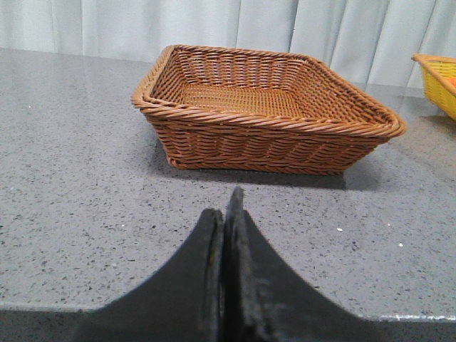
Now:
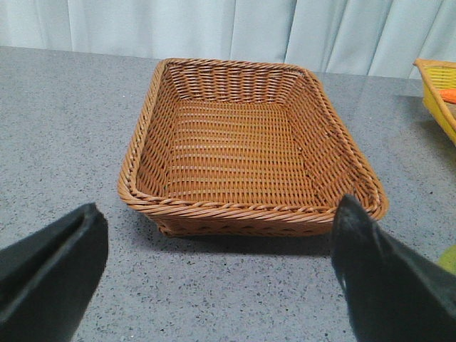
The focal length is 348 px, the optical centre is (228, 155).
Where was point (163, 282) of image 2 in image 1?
[175, 198]
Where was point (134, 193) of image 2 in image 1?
[148, 100]
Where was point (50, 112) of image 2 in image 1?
[60, 88]
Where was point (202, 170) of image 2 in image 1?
hidden
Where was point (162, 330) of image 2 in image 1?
[176, 231]
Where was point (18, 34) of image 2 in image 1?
[32, 38]
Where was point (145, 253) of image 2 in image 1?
[156, 178]
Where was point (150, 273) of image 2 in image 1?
[162, 191]
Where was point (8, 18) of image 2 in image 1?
[24, 22]
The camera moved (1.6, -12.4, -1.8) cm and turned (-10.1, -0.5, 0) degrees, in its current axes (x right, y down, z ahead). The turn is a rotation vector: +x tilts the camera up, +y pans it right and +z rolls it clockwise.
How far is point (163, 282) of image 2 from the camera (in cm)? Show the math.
Same point in image 1: (175, 198)
Lens distortion: small
Corrected for the turn = (175, 198) rotated by (10.1, 0.5, 0) degrees = (178, 136)
Disparity in y = 136 − 282 = -146 px
Pixels from centre = 136 − 155 = -19 px
Depth = (focal length × move down − pixels from centre × move ahead) ÷ disparity = (348 × (-12.4) − (-19) × (-1.8)) ÷ (-146) = (-4315.2 − 34.2) ÷ (-146) = -4349.4 ÷ (-146) = 29.8 cm
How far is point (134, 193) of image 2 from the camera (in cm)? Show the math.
Same point in image 1: (148, 100)
Lens distortion: small
Corrected for the turn = (148, 100) rotated by (10.1, 0.5, 0) degrees = (148, 35)
Disparity in y = 35 − 193 = -158 px
Pixels from centre = 35 − 155 = -120 px
Depth = (focal length × move down − pixels from centre × move ahead) ÷ disparity = (348 × (-12.4) − (-120) × (-1.8)) ÷ (-158) = (-4315.2 − 216) ÷ (-158) = -4531.2 ÷ (-158) = 28.7 cm
